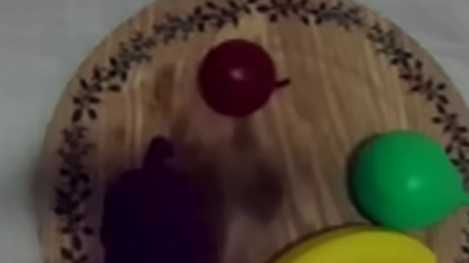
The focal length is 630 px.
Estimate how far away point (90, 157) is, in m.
0.37
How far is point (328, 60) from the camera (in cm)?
42.2
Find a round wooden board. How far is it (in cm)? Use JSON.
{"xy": [371, 87], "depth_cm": 42.5}
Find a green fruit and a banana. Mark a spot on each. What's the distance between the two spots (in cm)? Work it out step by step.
Green fruit: at (405, 183), depth ≈ 36.1 cm
Banana: at (354, 250), depth ≈ 36.2 cm
Gap in the image plane ≈ 5.0 cm
Depth gap = 36.2 - 36.1 = 0.1 cm
Distance = √(gap in the image plane² + depth gap²) = √(5.0² + 0.1²) = 5.0 cm
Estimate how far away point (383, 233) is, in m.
0.37
